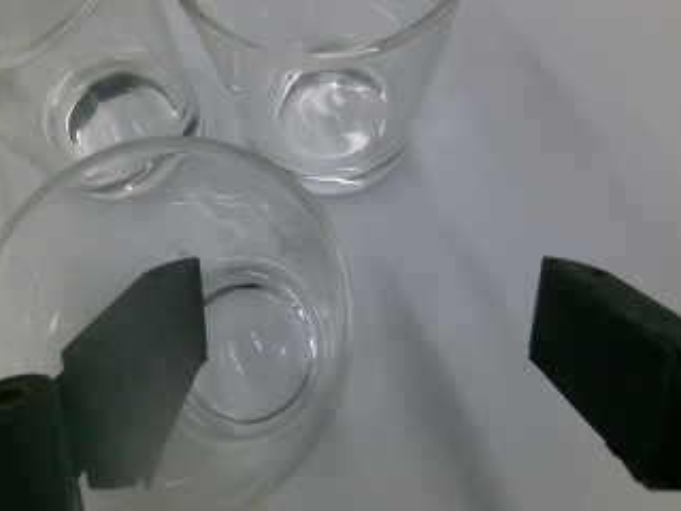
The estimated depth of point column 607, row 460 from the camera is 15cm.
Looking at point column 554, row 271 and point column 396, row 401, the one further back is point column 396, row 401.
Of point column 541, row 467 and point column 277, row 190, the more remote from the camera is point column 277, row 190.
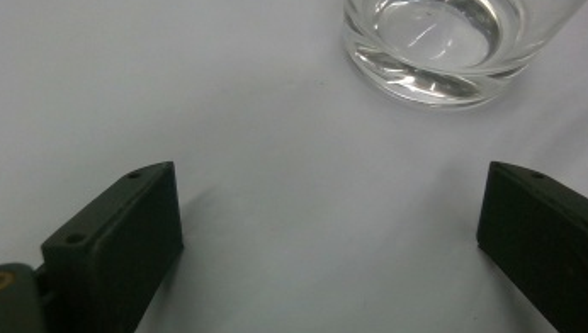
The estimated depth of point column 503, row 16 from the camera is 14cm.
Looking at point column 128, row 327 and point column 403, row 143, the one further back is point column 403, row 143.
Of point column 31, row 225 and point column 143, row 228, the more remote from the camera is point column 31, row 225.
